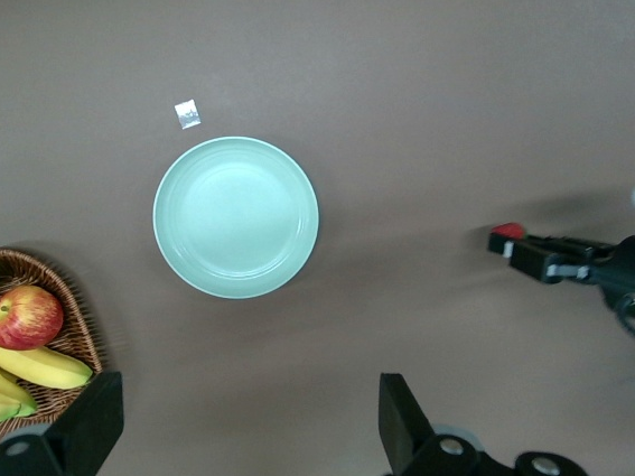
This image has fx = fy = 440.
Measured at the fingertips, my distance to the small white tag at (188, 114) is four hundred eighteen millimetres.
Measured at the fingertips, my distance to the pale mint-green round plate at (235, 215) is three hundred eighty-six millimetres.
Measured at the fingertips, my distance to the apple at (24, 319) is four hundred twenty-five millimetres.
